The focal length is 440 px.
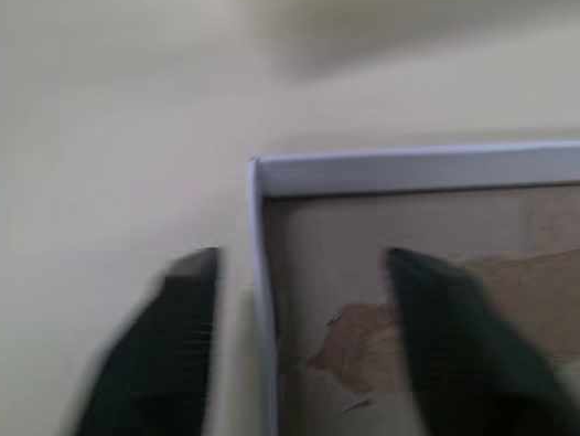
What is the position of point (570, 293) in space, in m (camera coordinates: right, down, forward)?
(0.086, 0.023, 0.136)

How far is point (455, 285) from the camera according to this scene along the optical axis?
78mm

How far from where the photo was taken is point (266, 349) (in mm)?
106

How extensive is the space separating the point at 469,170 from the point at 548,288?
43 mm

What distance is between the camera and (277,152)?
0.417 ft

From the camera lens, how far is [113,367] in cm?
6.8

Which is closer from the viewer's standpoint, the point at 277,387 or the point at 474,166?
the point at 277,387

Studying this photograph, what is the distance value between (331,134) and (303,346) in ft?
0.206

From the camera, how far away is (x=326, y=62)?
0.511ft

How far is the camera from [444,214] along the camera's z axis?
0.466 feet

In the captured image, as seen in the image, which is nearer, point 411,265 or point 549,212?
point 411,265

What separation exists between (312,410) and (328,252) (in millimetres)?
45

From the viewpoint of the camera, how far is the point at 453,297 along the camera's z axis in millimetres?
74

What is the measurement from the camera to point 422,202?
0.143 m

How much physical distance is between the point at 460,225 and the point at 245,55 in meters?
0.094

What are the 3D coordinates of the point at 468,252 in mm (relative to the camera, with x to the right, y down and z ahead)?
(55, 11, 137)

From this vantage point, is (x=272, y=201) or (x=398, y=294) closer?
(x=398, y=294)

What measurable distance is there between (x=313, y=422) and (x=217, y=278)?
4.1 centimetres

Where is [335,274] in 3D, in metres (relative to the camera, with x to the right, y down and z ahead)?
(0.013, 0.016, 0.126)

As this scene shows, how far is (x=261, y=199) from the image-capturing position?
13.0 centimetres

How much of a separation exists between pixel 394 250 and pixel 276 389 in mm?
43
